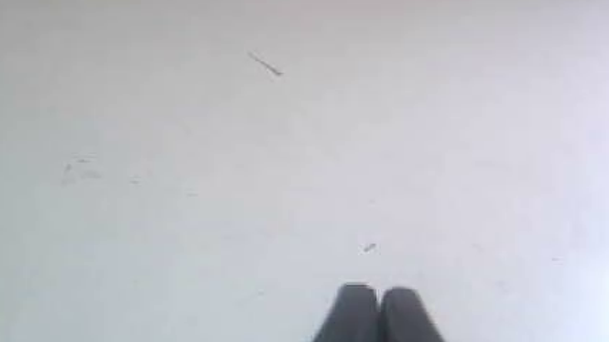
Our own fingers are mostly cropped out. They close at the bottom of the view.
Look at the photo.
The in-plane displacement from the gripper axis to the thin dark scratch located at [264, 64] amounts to 71 millimetres to the left and 43 millimetres down.
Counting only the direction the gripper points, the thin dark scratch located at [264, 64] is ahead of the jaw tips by 352 millimetres.
